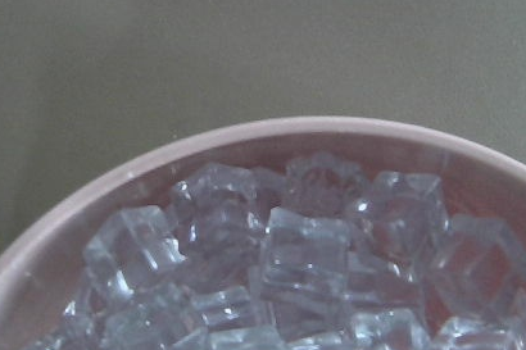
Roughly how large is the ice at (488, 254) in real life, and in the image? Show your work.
Physical span ≈ 3.1 cm
Opposite edges: (460, 315), (504, 222)
Apparent span = √((504 − 460)² + (315 − 222)²) = 103 px
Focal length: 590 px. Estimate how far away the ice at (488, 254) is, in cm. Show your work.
Distance = focal length × physical span ÷ apparent span = 590 × 3.1 ÷ 103 = 17.8 cm
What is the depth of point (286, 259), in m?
0.180
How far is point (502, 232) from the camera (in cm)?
17.5
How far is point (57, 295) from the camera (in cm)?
18.4
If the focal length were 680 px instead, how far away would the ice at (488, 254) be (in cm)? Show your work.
Distance = focal length × physical span ÷ apparent span = 680 × 3.1 ÷ 103 = 20.5 cm
